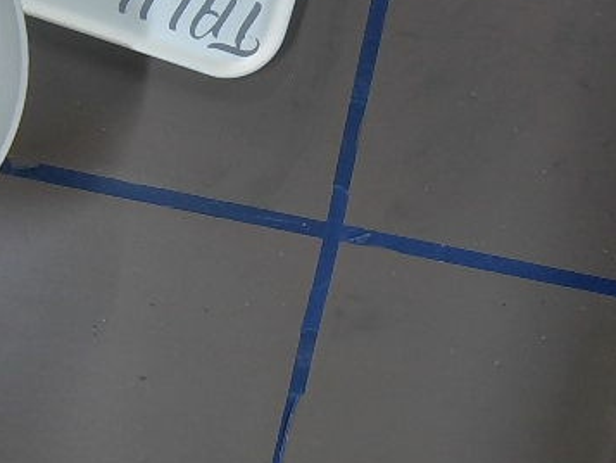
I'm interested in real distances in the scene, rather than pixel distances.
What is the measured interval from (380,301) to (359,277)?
0.065 feet

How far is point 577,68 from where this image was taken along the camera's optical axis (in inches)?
18.95

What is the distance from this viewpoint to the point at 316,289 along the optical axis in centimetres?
48.3

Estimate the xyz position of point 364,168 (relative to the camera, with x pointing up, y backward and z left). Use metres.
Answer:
(0.037, -0.478, -0.034)

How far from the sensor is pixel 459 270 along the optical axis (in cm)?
48.8

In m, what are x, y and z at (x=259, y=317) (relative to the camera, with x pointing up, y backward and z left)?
(-0.052, -0.482, 0.029)

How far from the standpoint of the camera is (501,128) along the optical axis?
48.1cm

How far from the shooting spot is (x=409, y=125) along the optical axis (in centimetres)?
47.7

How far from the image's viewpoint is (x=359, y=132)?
0.47 meters

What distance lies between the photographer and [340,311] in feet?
1.59

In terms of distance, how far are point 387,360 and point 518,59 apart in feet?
0.65

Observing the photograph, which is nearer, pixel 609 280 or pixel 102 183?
pixel 102 183

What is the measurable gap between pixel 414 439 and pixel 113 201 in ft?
0.78

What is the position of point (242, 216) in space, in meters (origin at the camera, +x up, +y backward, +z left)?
(0.009, -0.475, 0.039)

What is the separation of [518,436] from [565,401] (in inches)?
1.45

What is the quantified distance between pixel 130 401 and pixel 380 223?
0.19m

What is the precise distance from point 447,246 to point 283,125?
0.404 ft

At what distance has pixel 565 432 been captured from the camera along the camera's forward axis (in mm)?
505

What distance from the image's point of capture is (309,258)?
480 millimetres

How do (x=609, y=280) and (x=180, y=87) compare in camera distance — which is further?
(x=609, y=280)
